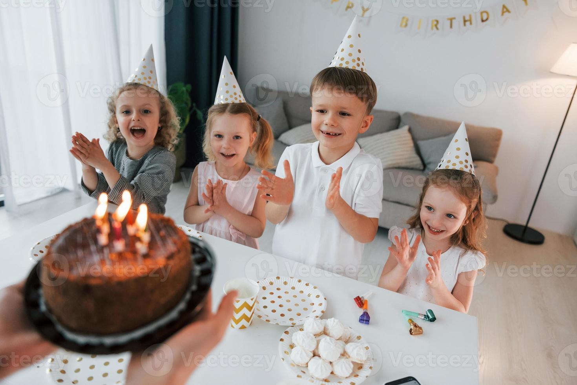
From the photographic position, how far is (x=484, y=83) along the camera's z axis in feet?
11.1

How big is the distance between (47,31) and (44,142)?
810 millimetres

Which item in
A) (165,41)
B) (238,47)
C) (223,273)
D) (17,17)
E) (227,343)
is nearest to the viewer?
(227,343)

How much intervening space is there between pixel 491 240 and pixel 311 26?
102 inches

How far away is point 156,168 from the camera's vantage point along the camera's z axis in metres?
1.64

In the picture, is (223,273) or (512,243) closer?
(223,273)

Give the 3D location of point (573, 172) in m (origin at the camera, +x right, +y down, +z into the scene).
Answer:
(2.49, -0.17, 3.31)

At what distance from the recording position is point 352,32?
134 cm

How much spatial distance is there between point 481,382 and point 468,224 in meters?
0.88

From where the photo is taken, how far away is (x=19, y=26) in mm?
2512

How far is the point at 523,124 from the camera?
3.34 metres

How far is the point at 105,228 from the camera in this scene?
509 millimetres

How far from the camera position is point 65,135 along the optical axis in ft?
9.80

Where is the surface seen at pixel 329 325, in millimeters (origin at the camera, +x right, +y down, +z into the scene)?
(99, 319, 906)

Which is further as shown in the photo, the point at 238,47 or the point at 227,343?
the point at 238,47

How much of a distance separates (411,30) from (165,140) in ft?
8.74

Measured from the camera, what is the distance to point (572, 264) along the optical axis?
2.95 m

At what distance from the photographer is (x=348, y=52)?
1.35m

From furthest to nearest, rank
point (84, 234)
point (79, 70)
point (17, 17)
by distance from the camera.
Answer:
point (79, 70), point (17, 17), point (84, 234)

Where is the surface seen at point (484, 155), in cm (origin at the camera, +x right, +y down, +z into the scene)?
(168, -32, 325)

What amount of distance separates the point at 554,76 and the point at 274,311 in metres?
3.36

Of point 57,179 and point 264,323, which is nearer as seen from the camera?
point 264,323

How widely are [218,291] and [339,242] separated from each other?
0.52 metres
